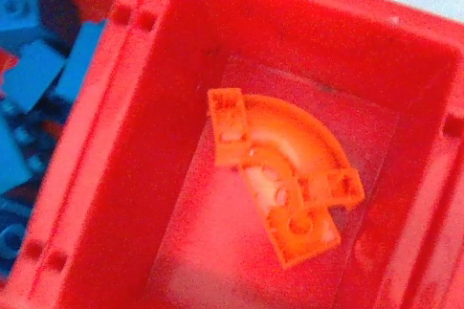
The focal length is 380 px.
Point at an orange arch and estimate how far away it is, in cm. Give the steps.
Location: (284, 184)
Edge pixels: (234, 88), (337, 245)
Apparent size = sqrt((337 - 234)**2 + (245 - 88)**2) = 188 px
Physical size ~ 9.0 cm
Depth = focal length * physical size / apparent size = 380 * 9.0 / 188 = 18.2 cm
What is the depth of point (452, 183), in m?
0.123
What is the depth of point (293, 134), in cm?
18.2
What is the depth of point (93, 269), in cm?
14.5
